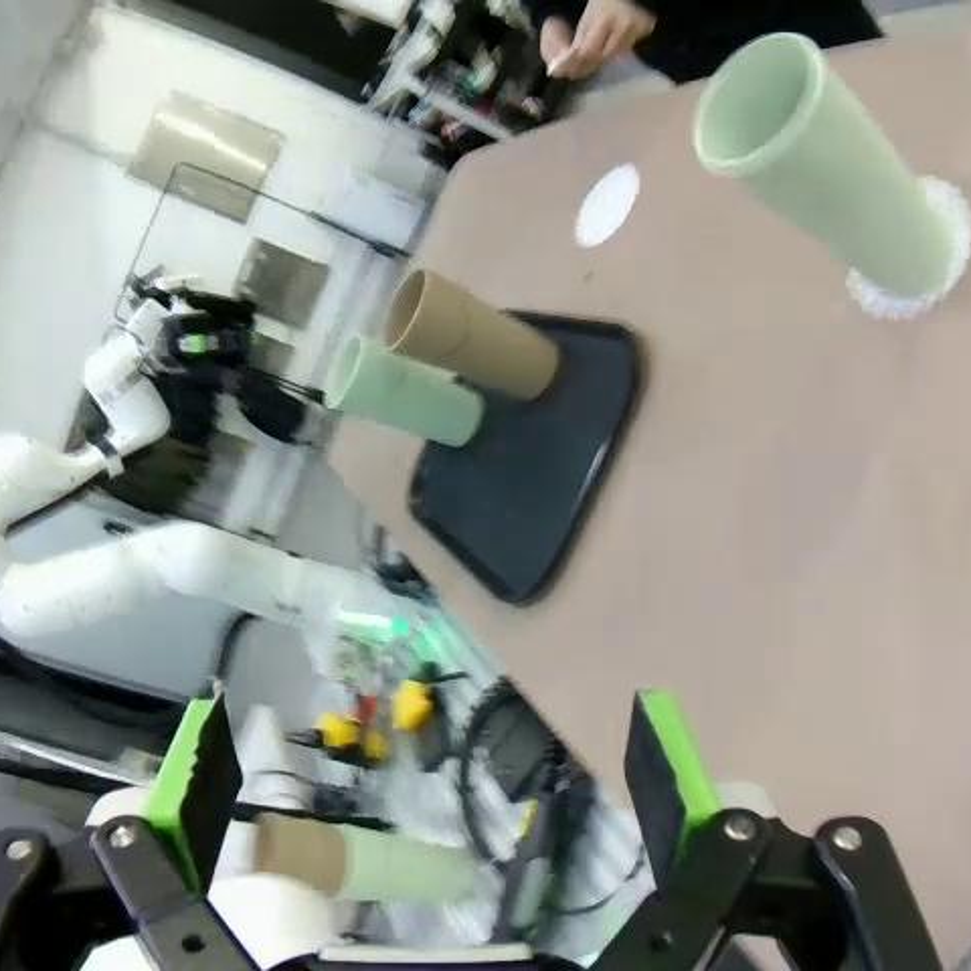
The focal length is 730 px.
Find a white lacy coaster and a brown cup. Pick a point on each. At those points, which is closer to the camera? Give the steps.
White lacy coaster: at (945, 197), depth: about 33.5 cm
Brown cup: at (437, 324), depth: about 63.0 cm
Compare the depths: 33.5 < 63.0
Closer to the camera: white lacy coaster
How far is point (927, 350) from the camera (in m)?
0.339
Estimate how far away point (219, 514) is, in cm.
449.9
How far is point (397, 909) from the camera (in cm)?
88.1
